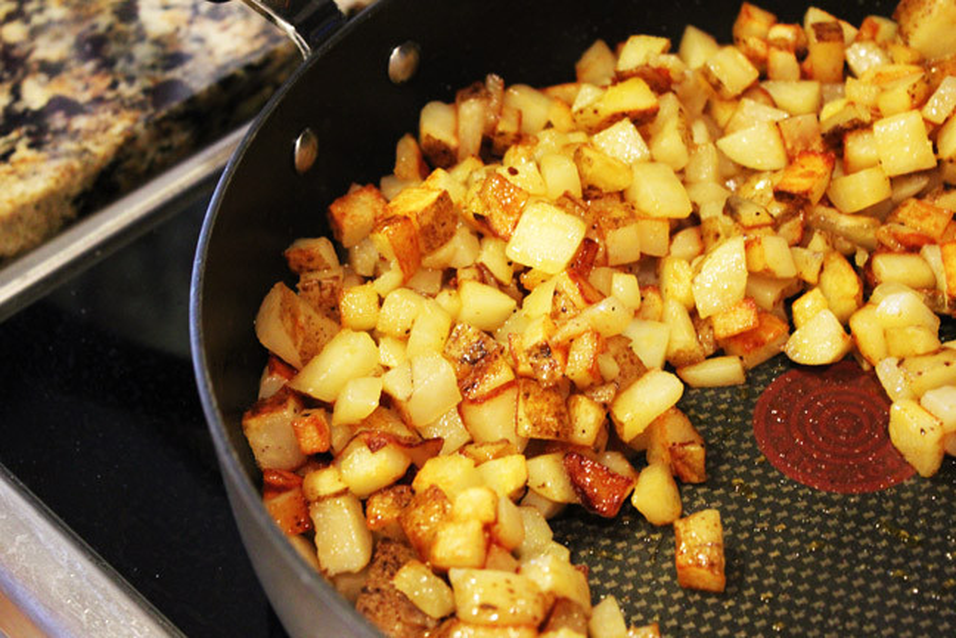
viewer distance to the diced potato near (x=496, y=598) ... 33.7 cm
the browned potato cube near (x=700, y=551) long side ... 1.8 cm
distance from the diced potato near (x=496, y=598) to the browned potato cube near (x=700, y=551) ... 5.5 cm
the diced potato near (x=496, y=598) major axis length ... 2.0 cm
the browned potato cube near (x=700, y=551) camera range ... 36.6 cm
the browned potato cube near (x=700, y=551) aperture needed ... 1.1 cm
